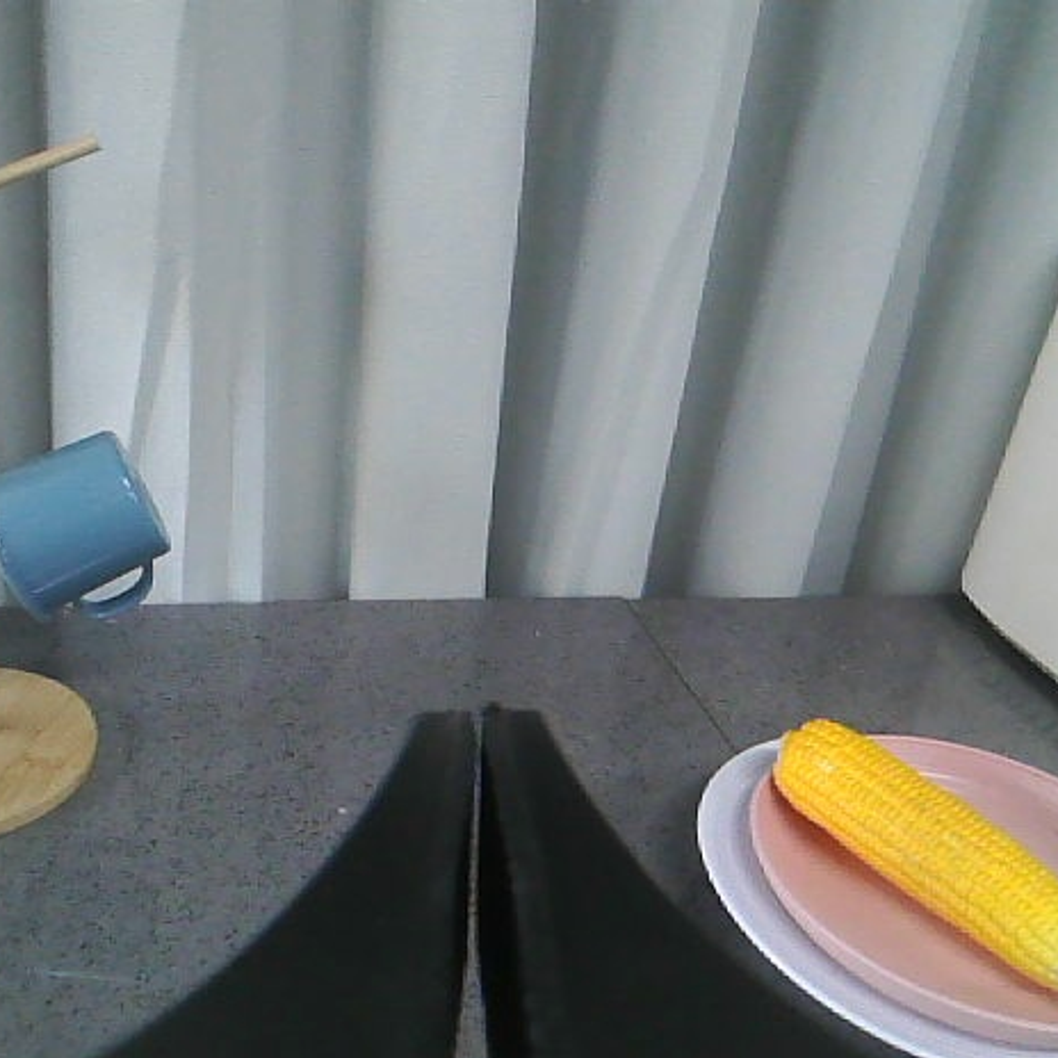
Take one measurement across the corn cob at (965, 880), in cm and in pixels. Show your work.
True size ≈ 4.9 cm
Edges: (939, 916), (1003, 830)
Size in pixels = √((1003 − 939)² + (916 − 830)²) = 107 px
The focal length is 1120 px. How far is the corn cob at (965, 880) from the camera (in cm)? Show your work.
Depth = focal length × true size / size in pixels = 1120 × 4.9 / 107 = 51.3 cm
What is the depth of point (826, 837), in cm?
55.0
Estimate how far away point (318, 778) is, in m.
0.586
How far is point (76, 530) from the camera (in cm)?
50.4
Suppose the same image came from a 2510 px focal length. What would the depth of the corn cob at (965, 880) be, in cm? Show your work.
Depth = focal length × true size / size in pixels = 2510 × 4.9 / 107 = 114.9 cm
